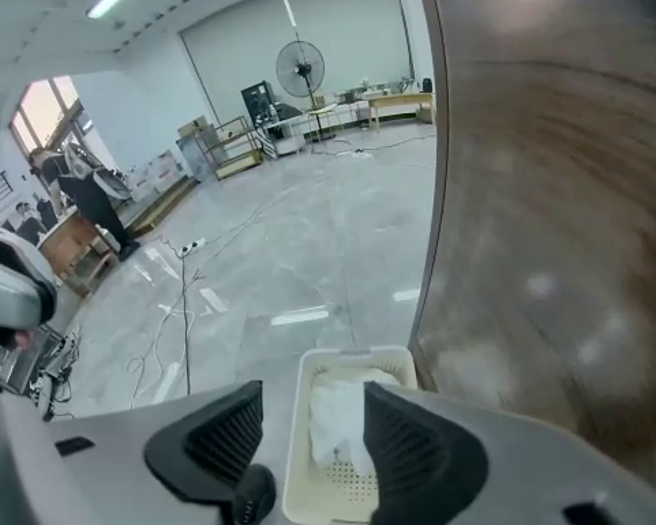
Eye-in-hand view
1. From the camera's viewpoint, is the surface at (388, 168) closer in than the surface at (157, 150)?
Yep.
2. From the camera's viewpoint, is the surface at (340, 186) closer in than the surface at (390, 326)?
Nope.
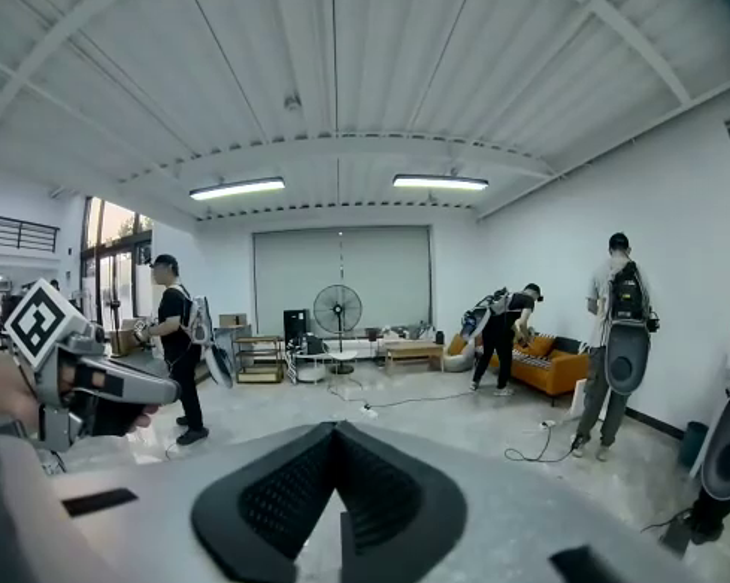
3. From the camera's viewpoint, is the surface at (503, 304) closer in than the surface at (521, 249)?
Yep.
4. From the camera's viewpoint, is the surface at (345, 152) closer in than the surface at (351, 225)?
Yep.
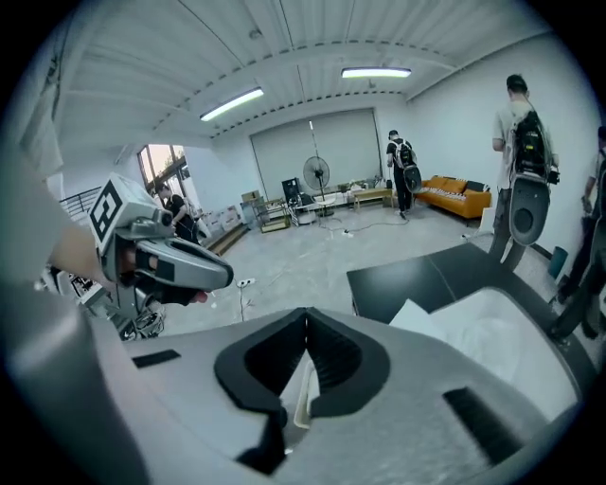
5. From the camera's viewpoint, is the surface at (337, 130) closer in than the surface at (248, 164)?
Yep.
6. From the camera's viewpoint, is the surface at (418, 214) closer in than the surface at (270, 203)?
Yep.
